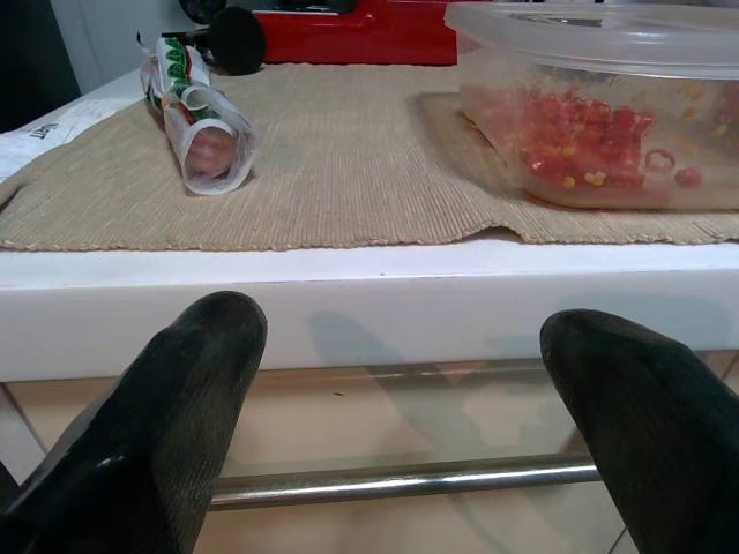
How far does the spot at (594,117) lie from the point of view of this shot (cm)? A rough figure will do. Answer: 15 centimeters
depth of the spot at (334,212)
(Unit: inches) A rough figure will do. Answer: 7 inches
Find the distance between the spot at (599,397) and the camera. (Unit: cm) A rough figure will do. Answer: 8 centimeters
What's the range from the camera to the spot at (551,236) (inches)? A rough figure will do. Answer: 6 inches
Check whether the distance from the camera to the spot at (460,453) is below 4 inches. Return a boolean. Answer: false
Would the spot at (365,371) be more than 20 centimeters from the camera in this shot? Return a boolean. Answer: false
